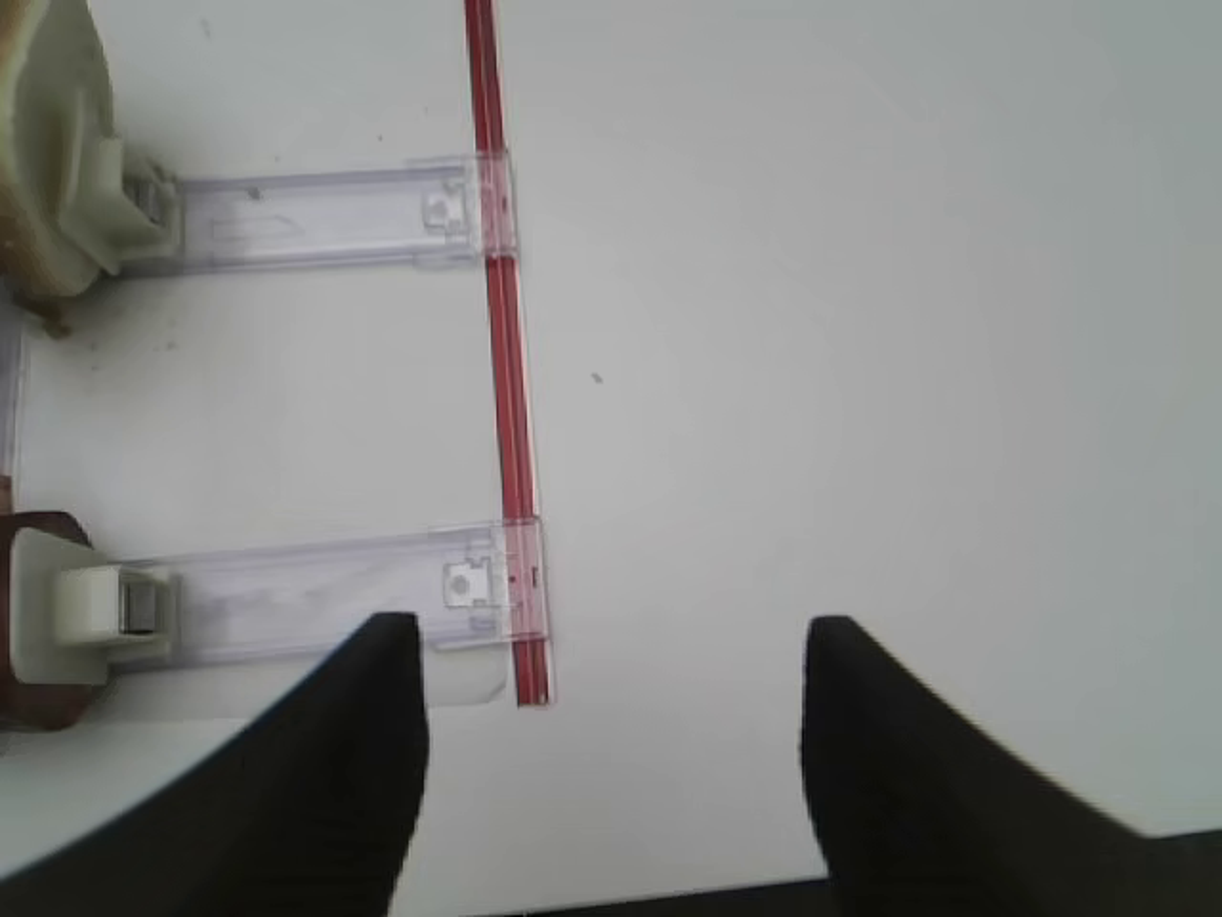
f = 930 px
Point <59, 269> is 0.042 m above the table.
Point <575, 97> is 0.000 m above the table.
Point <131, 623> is 0.031 m above the table.
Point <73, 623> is 0.045 m above the table.
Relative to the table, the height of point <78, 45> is 0.061 m.
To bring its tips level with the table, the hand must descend 0.178 m.
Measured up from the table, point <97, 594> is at 0.044 m.
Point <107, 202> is 0.042 m above the table.
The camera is 0.302 m above the table.
